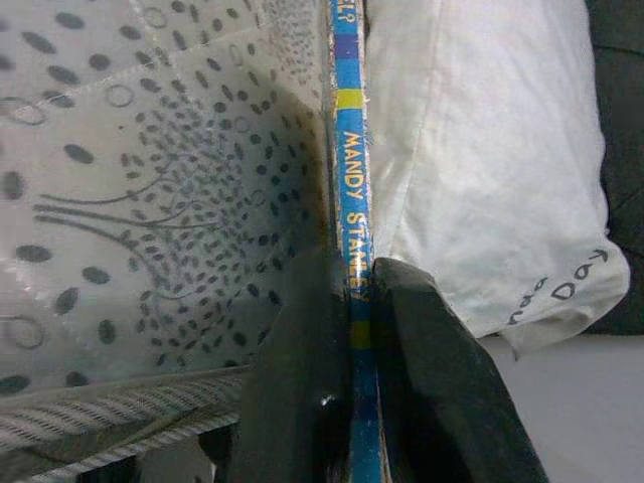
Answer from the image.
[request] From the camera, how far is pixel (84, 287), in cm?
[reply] approx. 13 cm
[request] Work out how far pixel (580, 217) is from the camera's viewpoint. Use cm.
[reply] approx. 33 cm
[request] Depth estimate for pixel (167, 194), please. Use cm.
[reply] approx. 16 cm
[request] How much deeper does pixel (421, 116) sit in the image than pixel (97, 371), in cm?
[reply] approx. 18 cm
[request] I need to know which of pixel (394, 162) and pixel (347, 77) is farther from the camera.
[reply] pixel (394, 162)
